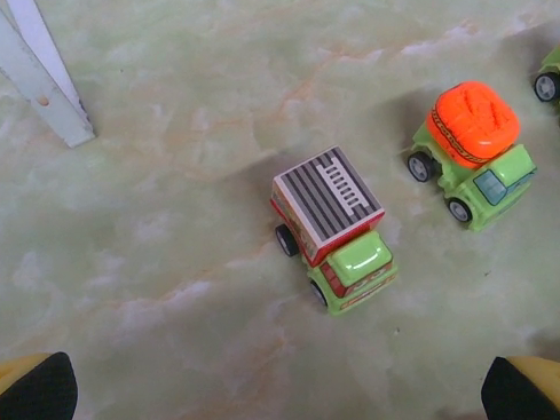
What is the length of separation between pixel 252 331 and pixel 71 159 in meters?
0.105

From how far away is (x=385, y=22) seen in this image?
218 mm

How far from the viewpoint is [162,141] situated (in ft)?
0.634

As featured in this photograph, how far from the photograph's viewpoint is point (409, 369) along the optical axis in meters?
0.164

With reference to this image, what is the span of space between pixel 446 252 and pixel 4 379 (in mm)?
154

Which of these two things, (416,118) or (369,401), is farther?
(416,118)

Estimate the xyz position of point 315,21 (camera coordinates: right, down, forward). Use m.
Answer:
(0.017, -0.091, 0.217)

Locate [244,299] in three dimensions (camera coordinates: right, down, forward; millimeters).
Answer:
(-14, 34, 171)

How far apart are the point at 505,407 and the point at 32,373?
0.089 metres

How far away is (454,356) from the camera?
166mm

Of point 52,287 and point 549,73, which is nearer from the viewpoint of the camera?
point 52,287

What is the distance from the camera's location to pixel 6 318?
0.547ft

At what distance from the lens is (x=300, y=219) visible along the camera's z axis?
144 millimetres

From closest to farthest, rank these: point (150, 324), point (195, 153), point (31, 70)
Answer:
point (31, 70)
point (150, 324)
point (195, 153)

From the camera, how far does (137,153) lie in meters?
0.191

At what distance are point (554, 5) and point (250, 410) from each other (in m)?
0.237

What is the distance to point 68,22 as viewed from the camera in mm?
214

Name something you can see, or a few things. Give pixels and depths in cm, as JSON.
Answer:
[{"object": "grey-topped car", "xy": [331, 230], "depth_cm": 14.3}]
